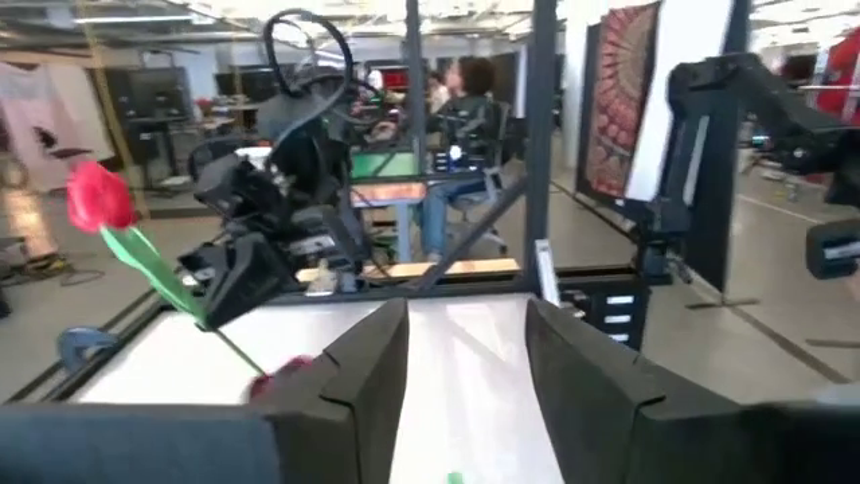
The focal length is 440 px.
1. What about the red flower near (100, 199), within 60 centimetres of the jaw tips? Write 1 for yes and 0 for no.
1
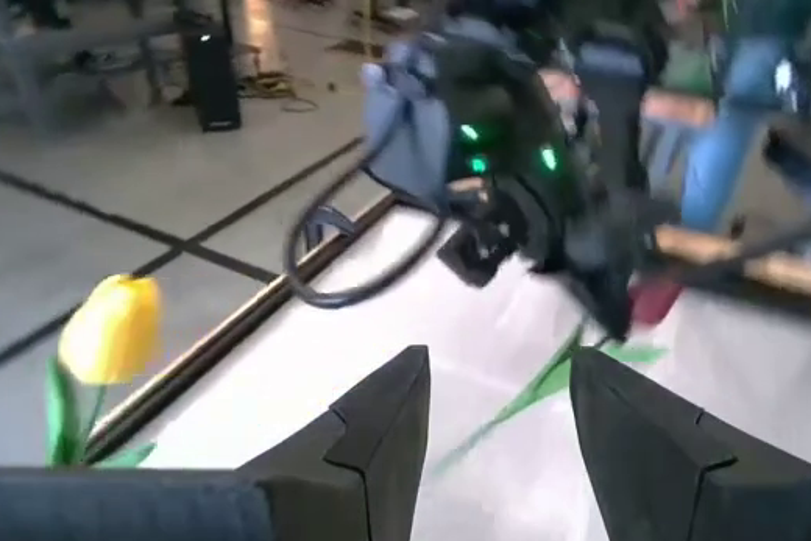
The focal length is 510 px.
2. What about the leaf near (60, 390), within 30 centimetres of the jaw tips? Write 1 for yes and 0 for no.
1
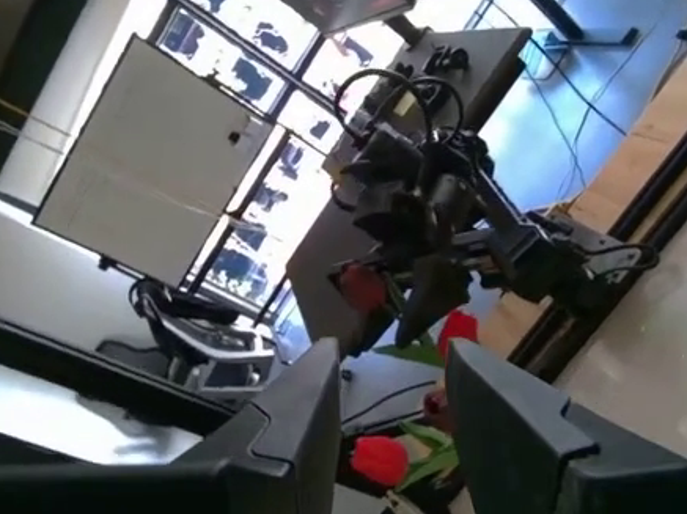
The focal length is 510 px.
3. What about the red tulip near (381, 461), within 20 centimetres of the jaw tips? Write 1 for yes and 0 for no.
0
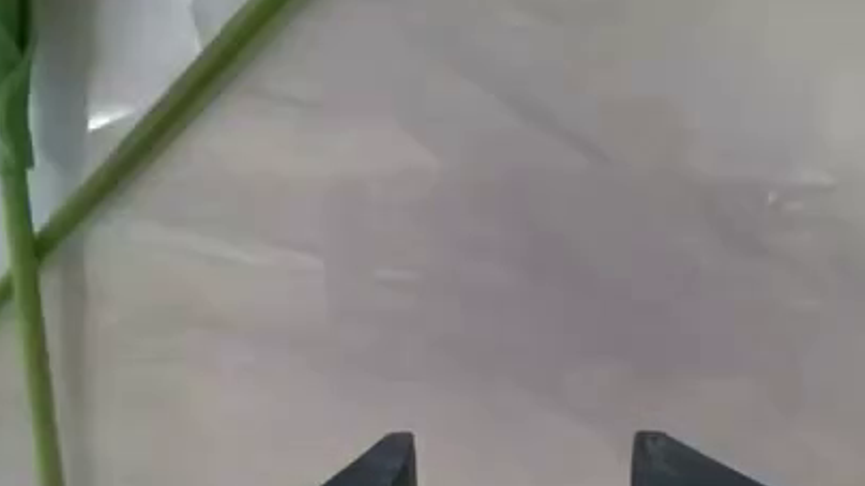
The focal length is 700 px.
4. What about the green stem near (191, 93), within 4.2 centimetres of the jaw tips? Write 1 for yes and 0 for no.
0
